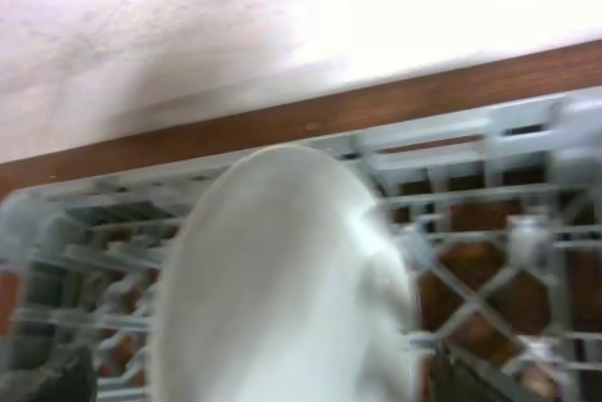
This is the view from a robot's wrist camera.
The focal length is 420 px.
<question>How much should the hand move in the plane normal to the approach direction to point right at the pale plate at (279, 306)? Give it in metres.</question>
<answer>right: 0.007; down: 0.058</answer>
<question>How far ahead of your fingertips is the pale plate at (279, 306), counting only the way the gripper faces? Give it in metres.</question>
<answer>0.095</answer>
